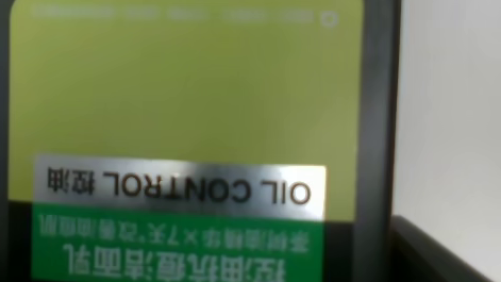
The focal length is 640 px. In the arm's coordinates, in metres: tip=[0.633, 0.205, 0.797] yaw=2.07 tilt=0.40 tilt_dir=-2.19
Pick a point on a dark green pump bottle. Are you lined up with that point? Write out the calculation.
Dark green pump bottle: pixel (182, 132)
Spot straight below the gripper: (183, 239)
Gap right in the image ≈ 0.005 m
Gap up in the image ≈ 0.024 m
Image right, in the arm's axes = (cos(yaw), sin(yaw)) = (cos(2.07), sin(2.07)) = (-0.479, 0.878)
Image up, in the arm's axes = (-sin(yaw), cos(yaw)) = (-0.878, -0.479)
Move = gap right · image right + gap up · image up = 0.005 · (-0.479, 0.878) + 0.024 · (-0.878, -0.479) = (-0.023, -0.007) m
Goal = tip + move = (0.633, 0.205) + (-0.023, -0.007) = (0.610, 0.198) m
Length of the move = √((-0.023)² + (-0.007)²) = 0.024 m
Lined up (within 0.02 m)? 0.024 ≥ 0.02, so no
